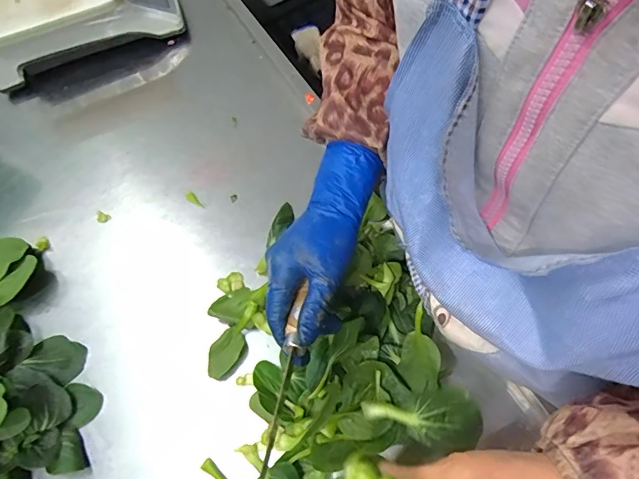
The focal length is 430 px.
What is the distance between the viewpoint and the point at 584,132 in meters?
0.170

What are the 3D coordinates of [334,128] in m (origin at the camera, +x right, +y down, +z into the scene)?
(0.013, -0.091, 0.355)

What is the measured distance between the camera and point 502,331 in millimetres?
267

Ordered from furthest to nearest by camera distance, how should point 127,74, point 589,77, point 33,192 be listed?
1. point 127,74
2. point 33,192
3. point 589,77

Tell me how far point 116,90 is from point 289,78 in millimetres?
301

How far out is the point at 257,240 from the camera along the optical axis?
1.623ft

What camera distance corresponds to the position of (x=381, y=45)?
363 mm

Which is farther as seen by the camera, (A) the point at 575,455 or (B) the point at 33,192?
(B) the point at 33,192

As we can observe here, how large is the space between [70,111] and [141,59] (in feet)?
0.435

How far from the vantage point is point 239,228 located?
19.91 inches

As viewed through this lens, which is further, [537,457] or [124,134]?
[124,134]

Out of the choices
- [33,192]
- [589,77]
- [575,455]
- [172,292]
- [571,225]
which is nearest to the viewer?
[589,77]

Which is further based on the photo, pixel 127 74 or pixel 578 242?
pixel 127 74

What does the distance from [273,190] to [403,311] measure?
0.713 ft

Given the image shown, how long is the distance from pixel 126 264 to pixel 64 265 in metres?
0.072

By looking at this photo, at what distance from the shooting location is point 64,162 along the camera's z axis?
23.41 inches

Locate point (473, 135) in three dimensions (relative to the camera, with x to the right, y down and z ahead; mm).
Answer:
(82, -56, 225)

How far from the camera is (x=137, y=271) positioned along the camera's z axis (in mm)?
501

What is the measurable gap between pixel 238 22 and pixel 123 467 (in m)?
0.609

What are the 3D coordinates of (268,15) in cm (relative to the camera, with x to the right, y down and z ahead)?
(-12.0, -54.7, 105.5)

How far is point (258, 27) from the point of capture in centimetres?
59.1

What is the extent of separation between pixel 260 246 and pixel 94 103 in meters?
0.408

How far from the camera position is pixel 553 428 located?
0.845 ft
